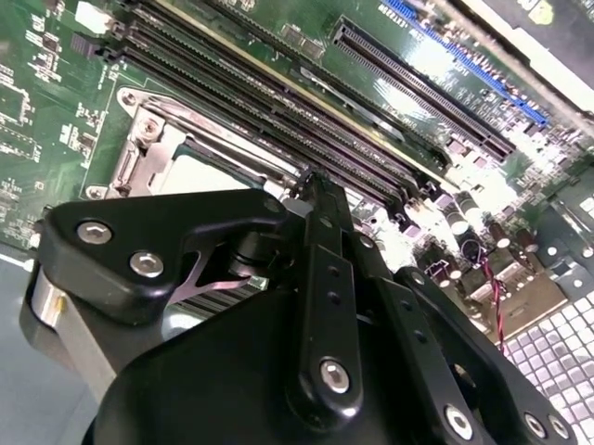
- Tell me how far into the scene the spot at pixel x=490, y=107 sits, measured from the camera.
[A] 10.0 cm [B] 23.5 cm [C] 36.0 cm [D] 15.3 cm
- [D]
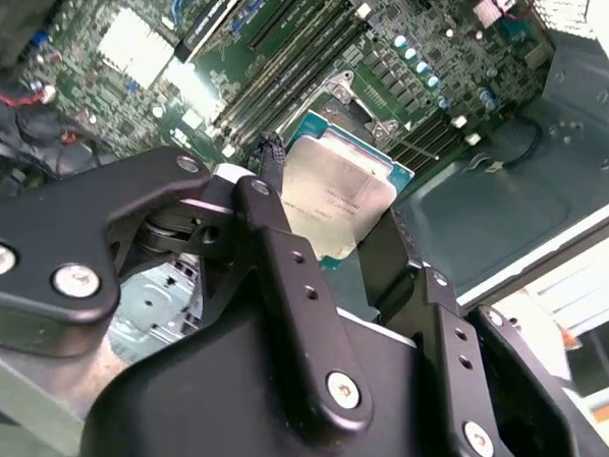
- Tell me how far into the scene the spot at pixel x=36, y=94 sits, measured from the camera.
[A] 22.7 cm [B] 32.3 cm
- [B]
